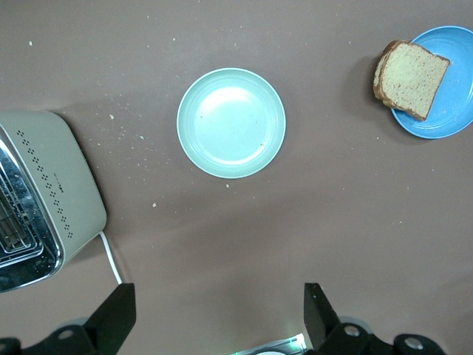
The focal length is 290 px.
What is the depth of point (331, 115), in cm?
54.9
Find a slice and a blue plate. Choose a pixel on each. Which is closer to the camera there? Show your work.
Slice: at (409, 73), depth ≈ 49.5 cm
Blue plate: at (451, 115), depth ≈ 54.9 cm
Compare the depths: 49.5 < 54.9
Closer: slice
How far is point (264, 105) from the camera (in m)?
0.528
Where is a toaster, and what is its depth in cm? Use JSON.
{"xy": [53, 214], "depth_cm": 40.0}
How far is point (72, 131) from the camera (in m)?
0.530
